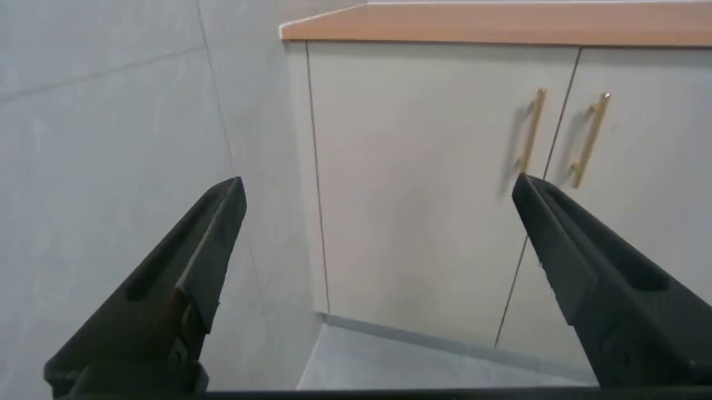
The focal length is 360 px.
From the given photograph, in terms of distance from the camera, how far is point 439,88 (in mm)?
568

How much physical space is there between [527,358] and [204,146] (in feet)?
2.929

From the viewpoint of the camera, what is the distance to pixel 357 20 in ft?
2.034

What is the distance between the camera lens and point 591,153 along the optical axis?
0.561 metres

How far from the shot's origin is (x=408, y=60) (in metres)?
0.559

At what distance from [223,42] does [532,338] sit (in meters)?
0.835

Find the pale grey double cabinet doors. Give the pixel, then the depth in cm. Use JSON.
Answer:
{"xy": [445, 189], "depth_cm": 65.5}

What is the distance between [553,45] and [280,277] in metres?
0.605

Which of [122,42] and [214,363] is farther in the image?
[214,363]

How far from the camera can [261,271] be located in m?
0.654

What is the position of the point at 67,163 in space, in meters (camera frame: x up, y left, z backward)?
(0.033, 0.248, -0.308)

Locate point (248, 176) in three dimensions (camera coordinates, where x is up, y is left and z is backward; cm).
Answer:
(4.3, 17.2, -58.7)

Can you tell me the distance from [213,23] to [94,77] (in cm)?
18.7

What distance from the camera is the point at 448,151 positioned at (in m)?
0.617

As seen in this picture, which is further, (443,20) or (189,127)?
(443,20)

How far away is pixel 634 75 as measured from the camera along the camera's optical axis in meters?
0.493

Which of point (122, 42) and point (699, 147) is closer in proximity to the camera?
point (122, 42)

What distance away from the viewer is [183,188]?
1.495 feet
